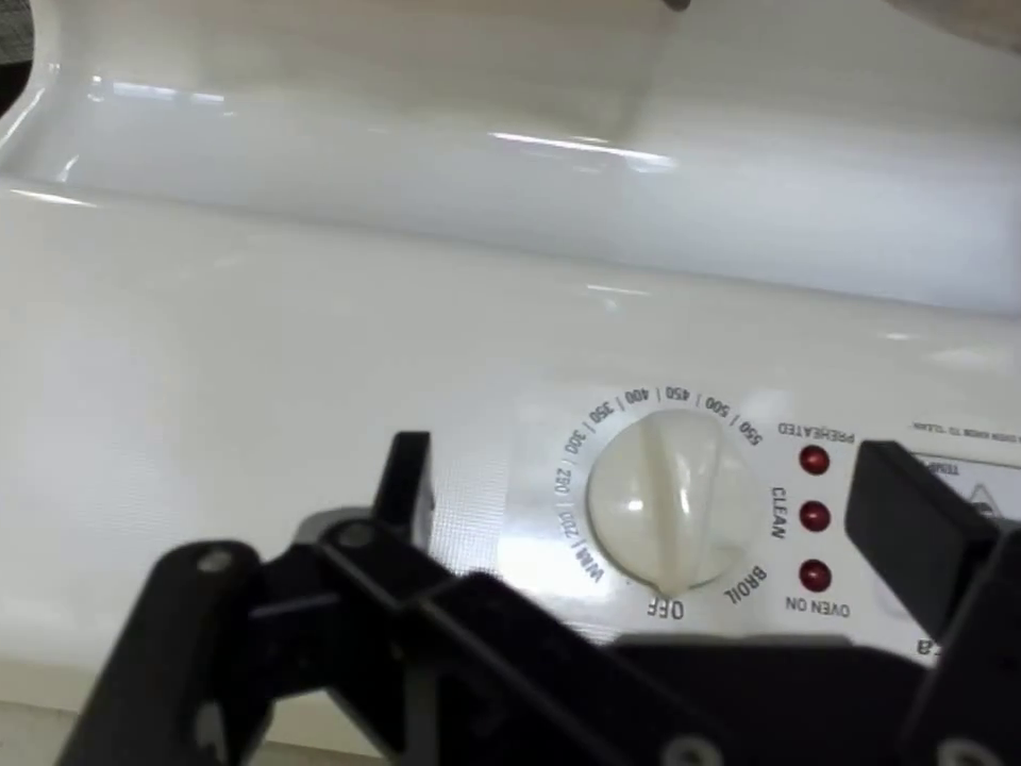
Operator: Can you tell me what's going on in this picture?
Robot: A black gripper is reaching over a white oven control panel, which appears upside down and has a round dial and three red indicator lights.
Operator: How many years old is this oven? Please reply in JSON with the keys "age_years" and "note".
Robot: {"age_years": null, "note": "The photo can't show how old the oven is."}
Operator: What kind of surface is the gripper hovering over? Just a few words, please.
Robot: A glossy white appliance panel
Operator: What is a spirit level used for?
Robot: A spirit level is used to check whether a surface is perfectly horizontal or vertical.
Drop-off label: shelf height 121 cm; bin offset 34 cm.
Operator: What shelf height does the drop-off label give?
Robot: The label gives a shelf height of 121 cm.
Operator: Can you estimate how wide the stove knob at x=675, y=501 actually is? Roughly is fine.
Robot: ~5cm
